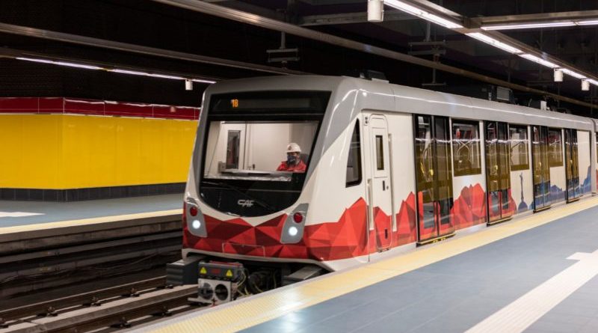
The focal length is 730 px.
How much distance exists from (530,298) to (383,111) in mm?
3129

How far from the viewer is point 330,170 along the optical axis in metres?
7.88

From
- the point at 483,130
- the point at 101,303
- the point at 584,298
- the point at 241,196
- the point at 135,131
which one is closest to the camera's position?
the point at 584,298

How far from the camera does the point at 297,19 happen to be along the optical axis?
14.6m

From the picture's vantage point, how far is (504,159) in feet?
44.5

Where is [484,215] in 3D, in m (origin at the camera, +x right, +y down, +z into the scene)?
(3.18, 0.84, 12.47)

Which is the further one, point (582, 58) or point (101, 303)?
point (582, 58)

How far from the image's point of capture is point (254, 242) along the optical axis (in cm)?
802

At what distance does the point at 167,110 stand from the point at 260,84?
625 inches

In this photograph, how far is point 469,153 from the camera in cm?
1183

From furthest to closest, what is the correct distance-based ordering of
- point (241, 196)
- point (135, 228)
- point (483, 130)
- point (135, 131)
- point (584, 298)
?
point (135, 131), point (135, 228), point (483, 130), point (241, 196), point (584, 298)

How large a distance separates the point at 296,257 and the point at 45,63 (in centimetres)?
1489

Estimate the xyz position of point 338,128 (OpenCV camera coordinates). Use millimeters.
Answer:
(440, -419, 8023)

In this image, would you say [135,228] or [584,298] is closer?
[584,298]

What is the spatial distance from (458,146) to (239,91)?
4.24 meters

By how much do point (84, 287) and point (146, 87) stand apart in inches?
454

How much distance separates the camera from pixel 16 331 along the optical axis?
8.77 metres

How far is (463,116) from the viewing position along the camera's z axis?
11586mm

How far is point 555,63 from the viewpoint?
15.5 metres

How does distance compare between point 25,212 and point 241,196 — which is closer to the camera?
point 241,196

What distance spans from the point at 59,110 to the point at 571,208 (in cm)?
1354

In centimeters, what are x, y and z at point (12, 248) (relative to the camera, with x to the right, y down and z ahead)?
(-510, 145, 1298)

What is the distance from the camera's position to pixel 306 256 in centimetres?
776
